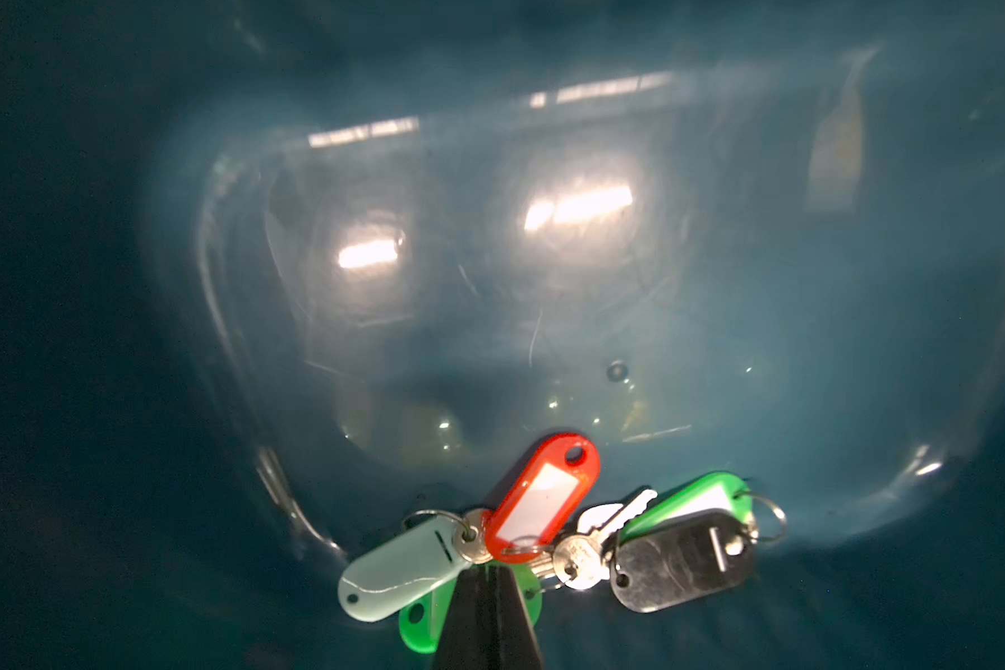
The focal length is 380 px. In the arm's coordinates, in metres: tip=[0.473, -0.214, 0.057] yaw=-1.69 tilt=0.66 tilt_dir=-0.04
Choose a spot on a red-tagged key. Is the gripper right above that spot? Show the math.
Red-tagged key: at (561, 472)
Spot straight below the gripper: (493, 530)
Gap right in the image: about 0.022 m
Gap up in the image: about 0.019 m
Image right, in the arm's axes = (cos(yaw), sin(yaw)) = (cos(-1.69), sin(-1.69)) = (-0.119, -0.993)
Image up, in the arm's axes = (-sin(yaw), cos(yaw)) = (0.993, -0.119)
Move = gap right * image right + gap up * image up = 0.022 * (-0.119, -0.993) + 0.019 * (0.993, -0.119) = (0.016, -0.024) m
Goal = tip + move = (0.473, -0.214) + (0.016, -0.024) = (0.489, -0.238) m
Length of the move = sqrt(0.016^2 + (-0.024)^2) = 0.029 m
Lined up (within 0.02 m)? 0.029 >= 0.02, so no
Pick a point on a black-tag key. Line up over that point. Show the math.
Black-tag key: at (692, 559)
Spot straight below the gripper: (493, 530)
Gap right in the image: about 0.066 m
Gap up in the image: about -0.009 m
Image right, in the arm's axes = (cos(yaw), sin(yaw)) = (cos(-1.69), sin(-1.69)) = (-0.119, -0.993)
Image up, in the arm's axes = (-sin(yaw), cos(yaw)) = (0.993, -0.119)
Move = gap right * image right + gap up * image up = 0.066 * (-0.119, -0.993) + (-0.009) * (0.993, -0.119) = (-0.017, -0.064) m
Goal = tip + move = (0.473, -0.214) + (-0.017, -0.064) = (0.456, -0.278) m
Length of the move = sqrt((-0.017)^2 + (-0.064)^2) = 0.066 m
Lined up to begin with (within 0.02 m)? 0.066 >= 0.02, so no
